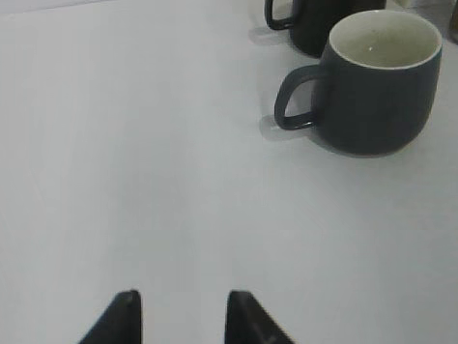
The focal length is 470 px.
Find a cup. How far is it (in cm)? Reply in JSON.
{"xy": [375, 76], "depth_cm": 33.8}
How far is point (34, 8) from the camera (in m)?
0.62
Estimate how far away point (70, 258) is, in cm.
35.2
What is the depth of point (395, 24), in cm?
37.4
